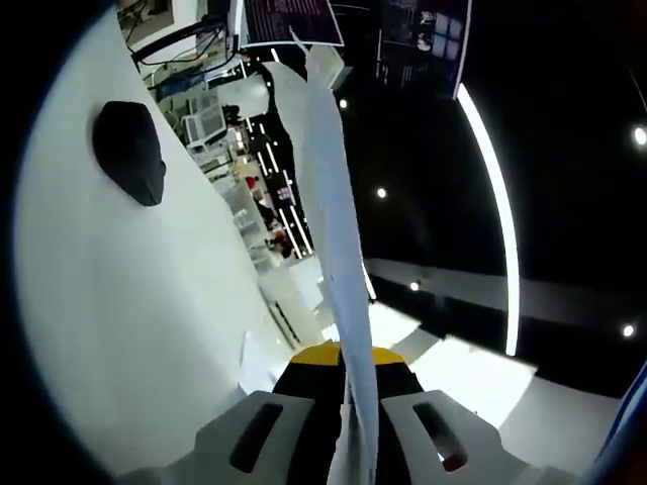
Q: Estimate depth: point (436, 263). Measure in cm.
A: 287.6
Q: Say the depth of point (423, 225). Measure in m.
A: 2.827
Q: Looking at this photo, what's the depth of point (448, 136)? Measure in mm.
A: 1896
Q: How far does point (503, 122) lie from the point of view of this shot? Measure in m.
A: 1.307
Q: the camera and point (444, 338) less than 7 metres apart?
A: Yep.
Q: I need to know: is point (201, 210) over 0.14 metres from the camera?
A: Yep.
